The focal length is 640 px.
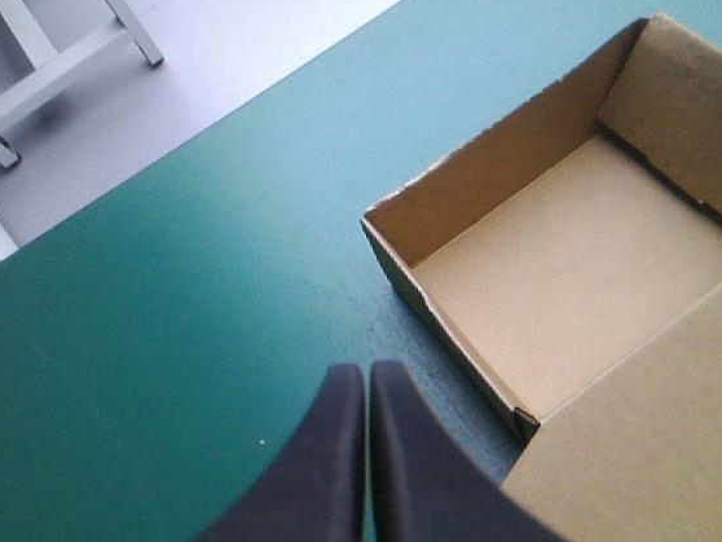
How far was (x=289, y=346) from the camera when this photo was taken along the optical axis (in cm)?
55.6

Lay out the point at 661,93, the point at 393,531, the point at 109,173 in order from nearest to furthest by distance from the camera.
1. the point at 393,531
2. the point at 661,93
3. the point at 109,173

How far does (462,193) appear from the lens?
0.508m

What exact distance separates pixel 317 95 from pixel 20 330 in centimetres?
38.4

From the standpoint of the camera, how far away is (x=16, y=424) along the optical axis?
589mm

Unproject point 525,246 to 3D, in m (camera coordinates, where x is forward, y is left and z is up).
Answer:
(0.539, -0.139, 0.021)

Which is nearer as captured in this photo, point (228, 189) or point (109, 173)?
point (228, 189)

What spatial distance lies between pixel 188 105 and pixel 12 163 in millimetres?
533

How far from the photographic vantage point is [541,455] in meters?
0.358

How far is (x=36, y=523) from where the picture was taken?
539 mm

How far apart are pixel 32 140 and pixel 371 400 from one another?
6.734 ft

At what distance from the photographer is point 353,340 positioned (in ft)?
1.780

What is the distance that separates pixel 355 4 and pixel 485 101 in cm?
131.0

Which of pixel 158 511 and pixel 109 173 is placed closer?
pixel 158 511

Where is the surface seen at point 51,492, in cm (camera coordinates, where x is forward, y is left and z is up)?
(54.9, 25.8, -18.4)

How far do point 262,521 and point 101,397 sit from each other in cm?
56.1

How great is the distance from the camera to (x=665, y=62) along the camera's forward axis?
45.7 cm

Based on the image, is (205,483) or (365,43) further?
(365,43)

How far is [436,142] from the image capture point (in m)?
0.616

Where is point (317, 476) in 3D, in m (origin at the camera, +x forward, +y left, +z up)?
(0.080, 0.005, -0.025)

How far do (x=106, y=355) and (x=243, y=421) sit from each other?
0.524ft

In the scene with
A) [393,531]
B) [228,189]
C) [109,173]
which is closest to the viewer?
[393,531]

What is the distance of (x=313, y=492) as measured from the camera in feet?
0.251
